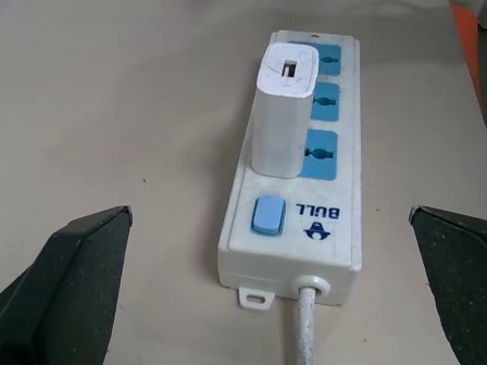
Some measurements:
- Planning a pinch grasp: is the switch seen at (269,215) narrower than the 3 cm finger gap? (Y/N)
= Y
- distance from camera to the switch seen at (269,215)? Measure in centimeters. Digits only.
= 18.1
